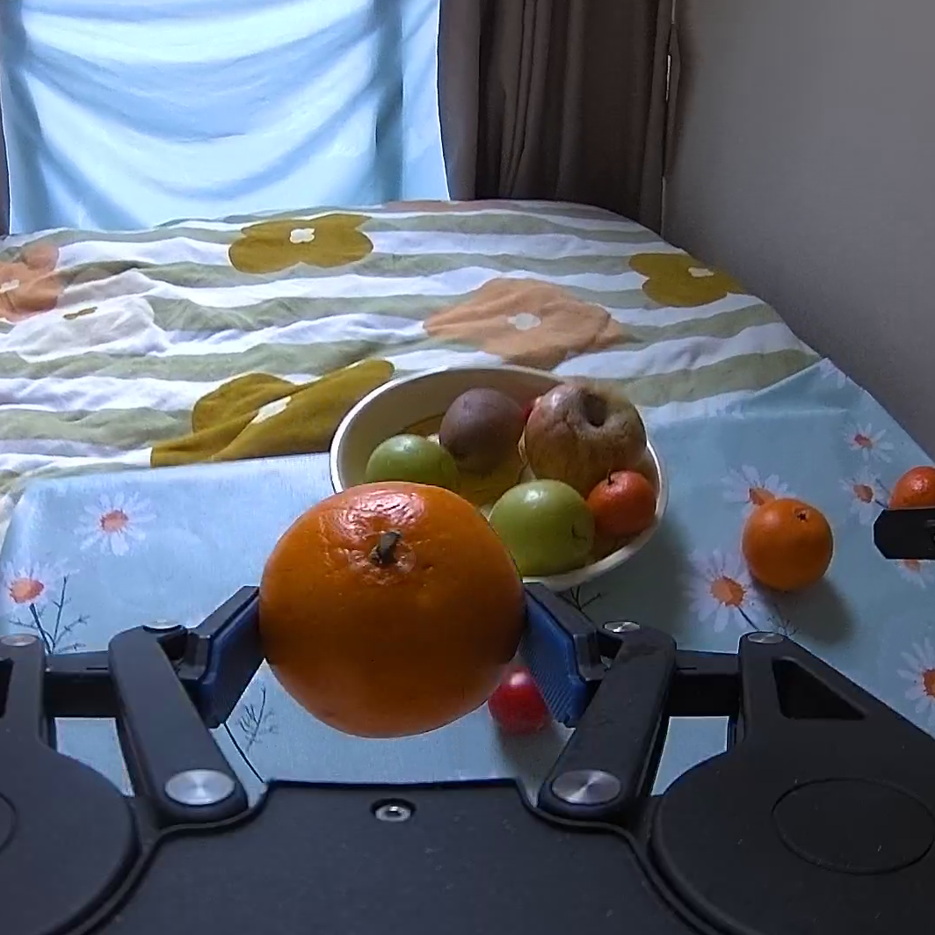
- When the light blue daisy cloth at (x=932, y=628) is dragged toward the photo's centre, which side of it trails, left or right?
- Right.
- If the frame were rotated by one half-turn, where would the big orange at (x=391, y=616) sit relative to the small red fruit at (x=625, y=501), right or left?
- Right.
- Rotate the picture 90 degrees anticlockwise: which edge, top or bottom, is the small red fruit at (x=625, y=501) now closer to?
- Top.
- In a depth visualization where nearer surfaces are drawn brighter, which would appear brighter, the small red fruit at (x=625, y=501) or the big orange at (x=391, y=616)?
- The big orange.
